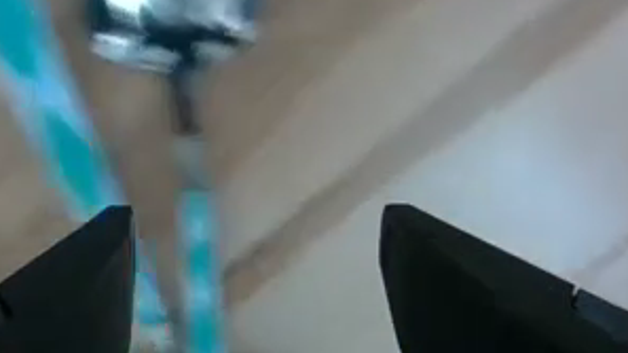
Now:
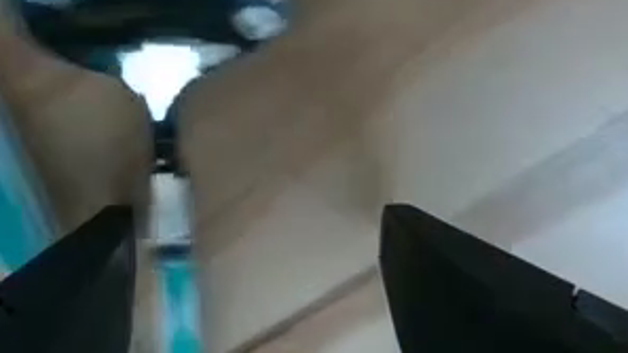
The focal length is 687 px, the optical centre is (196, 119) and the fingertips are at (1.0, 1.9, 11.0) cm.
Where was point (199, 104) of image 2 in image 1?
[209, 84]
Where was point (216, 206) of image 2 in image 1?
[222, 152]
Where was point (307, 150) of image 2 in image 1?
[277, 111]
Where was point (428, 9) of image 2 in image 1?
[338, 18]
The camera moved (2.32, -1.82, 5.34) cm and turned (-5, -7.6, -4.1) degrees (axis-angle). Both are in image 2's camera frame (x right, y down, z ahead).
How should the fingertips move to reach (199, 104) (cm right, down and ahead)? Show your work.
Same point in image 1: (209, 84)
Lens distortion: small
Corrected for the turn = (209, 84) rotated by (5, 7.6, 4.1) degrees = (306, 27)
Disparity in x = 306 - 199 = 107 px
Pixels from centre = 306 - 196 = 110 px
Depth = (focal length * move right - pixels from centre * move ahead) / disparity = (687 * 2.32 - 110 * 5.34) / 107 = (1593.84 - 587.4) / 107 = 1006.44 / 107 = 9.4 cm
Right of the camera = (x - centre x) * depth / focal length = (199 - 196) * 9.4 / 687 = 0.0 cm
Down from the camera = (y - centre y) * depth / focal length = (104 - 119) * 9.4 / 687 = -0.2 cm
Offset = (right, down, depth) - fingertips = (0.0, -0.2, 9.4) - (1.0, 1.9, 11.0) = (-1.0, -2.1, -1.6) cm
Between the fingers? no
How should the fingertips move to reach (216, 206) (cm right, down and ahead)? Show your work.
Same point in image 1: (222, 152)
Lens distortion: small
Corrected for the turn = (222, 152) rotated by (5, 7.6, 4.1) degrees = (314, 97)
Disparity in y = 97 - 206 = -109 px
Pixels from centre = 97 - 119 = -22 px
Depth = (focal length * move down - pixels from centre * move ahead) / disparity = (687 * (-1.82) - (-22) * 5.34) / (-109) = (-1250.34 - (-117.48)) / (-109) = -1132.86 / (-109) = 10.4 cm
Right of the camera = (x - centre x) * depth / focal length = (216 - 196) * 10.4 / 687 = 0.3 cm
Down from the camera = (y - centre y) * depth / focal length = (206 - 119) * 10.4 / 687 = 1.3 cm
Offset = (right, down, depth) - fingertips = (0.3, 1.3, 10.4) - (1.0, 1.9, 11.0) = (-0.7, -0.6, -0.6) cm
Between the fingers? yes
